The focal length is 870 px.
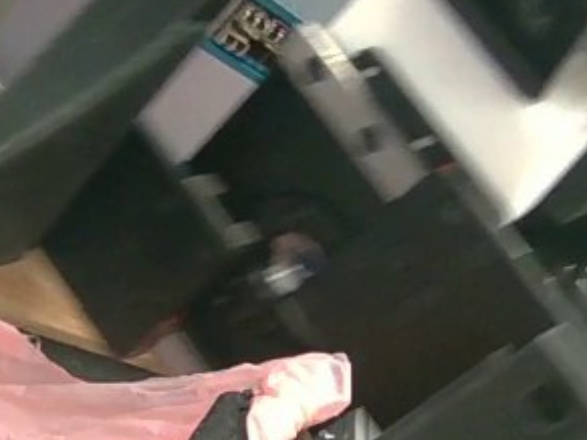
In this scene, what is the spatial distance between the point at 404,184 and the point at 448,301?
2.6 cm

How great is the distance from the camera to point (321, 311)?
19.0 centimetres

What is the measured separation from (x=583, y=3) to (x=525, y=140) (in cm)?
3.5

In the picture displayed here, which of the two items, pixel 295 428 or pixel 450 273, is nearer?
pixel 295 428

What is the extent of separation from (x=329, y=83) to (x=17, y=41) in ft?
2.124

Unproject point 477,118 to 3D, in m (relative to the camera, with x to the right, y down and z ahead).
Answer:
(0.037, -0.020, 0.181)

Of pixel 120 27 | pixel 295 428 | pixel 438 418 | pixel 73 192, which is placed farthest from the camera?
pixel 73 192

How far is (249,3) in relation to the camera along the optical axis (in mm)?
417

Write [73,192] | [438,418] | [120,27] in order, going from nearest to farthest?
[438,418]
[120,27]
[73,192]

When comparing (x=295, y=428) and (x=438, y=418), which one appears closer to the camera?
(x=295, y=428)

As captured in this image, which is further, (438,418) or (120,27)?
(120,27)

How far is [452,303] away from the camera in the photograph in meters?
0.175

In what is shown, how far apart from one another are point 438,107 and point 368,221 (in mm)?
27

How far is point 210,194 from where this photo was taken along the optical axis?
206 mm

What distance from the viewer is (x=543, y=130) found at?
17.5 centimetres

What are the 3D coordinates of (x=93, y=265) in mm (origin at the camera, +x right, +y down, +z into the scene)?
(-50, 12, 217)

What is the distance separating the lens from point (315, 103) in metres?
0.191

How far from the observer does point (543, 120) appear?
0.572 feet

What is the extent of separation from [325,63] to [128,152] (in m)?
0.052

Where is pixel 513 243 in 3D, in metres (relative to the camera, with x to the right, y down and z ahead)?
(0.043, 0.005, 0.173)

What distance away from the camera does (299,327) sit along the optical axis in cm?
19.2

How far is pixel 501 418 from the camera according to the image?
6.32 inches

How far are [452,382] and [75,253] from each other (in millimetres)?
104
